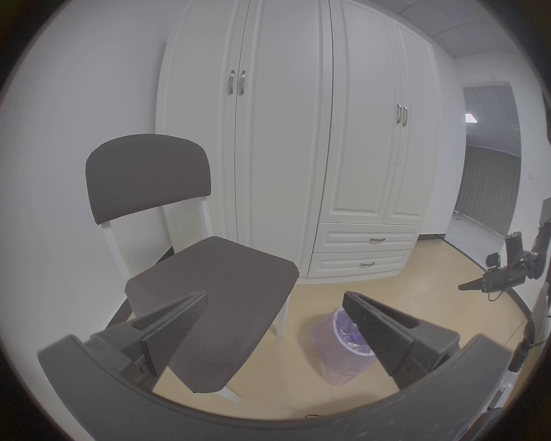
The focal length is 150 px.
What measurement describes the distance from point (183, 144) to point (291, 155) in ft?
1.346

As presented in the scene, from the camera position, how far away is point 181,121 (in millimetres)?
506

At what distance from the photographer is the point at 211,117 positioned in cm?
51.3

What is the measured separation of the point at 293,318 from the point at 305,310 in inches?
3.36

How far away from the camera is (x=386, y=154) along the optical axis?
23.28 inches

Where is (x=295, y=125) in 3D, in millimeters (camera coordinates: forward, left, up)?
(545, -84, 390)

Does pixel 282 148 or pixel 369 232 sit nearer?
pixel 282 148

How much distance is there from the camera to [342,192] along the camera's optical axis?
0.665 meters

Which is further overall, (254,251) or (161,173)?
(254,251)

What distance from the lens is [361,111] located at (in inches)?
20.23

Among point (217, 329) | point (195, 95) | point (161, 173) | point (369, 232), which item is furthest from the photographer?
point (369, 232)

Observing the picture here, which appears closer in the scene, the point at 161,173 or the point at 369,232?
the point at 161,173

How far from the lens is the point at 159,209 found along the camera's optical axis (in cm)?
83.4

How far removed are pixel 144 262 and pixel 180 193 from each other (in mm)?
668

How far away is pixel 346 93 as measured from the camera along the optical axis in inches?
19.03

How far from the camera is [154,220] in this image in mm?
802

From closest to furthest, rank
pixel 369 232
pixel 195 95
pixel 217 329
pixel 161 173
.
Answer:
1. pixel 217 329
2. pixel 161 173
3. pixel 195 95
4. pixel 369 232

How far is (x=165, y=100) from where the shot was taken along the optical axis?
457 mm

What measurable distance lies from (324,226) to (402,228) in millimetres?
551

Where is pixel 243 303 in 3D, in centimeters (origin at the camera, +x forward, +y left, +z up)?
(29.0, 6.7, -17.7)

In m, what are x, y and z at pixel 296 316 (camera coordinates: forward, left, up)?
(0.687, -0.109, -0.497)

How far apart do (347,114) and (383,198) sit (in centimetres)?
45.8

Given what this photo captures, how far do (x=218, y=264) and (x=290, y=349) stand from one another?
1.662 ft
